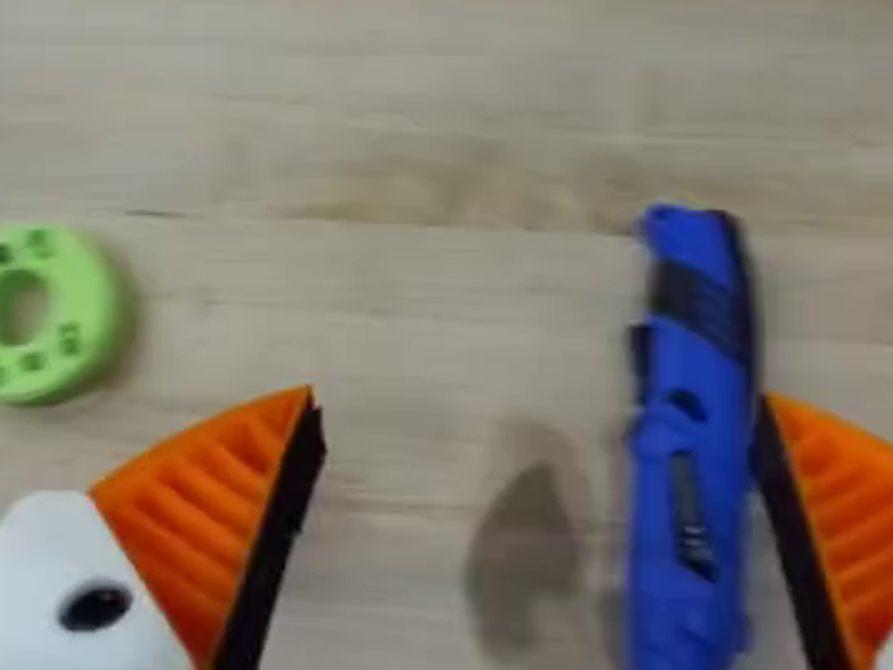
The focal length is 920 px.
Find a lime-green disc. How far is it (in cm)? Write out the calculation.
Position in the image: (13, 368)
Edge pixels: (26, 223), (26, 401)
Apparent span = 401 - 223 = 178 px
Physical span ≈ 8.6 cm
Distance = focal length * physical span / apparent span = 920 * 8.6 / 178 = 44.4 cm
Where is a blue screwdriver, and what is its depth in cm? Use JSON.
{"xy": [691, 343], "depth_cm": 37.6}
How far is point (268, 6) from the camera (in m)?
0.475
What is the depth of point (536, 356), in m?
0.419
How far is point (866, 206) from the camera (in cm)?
42.2
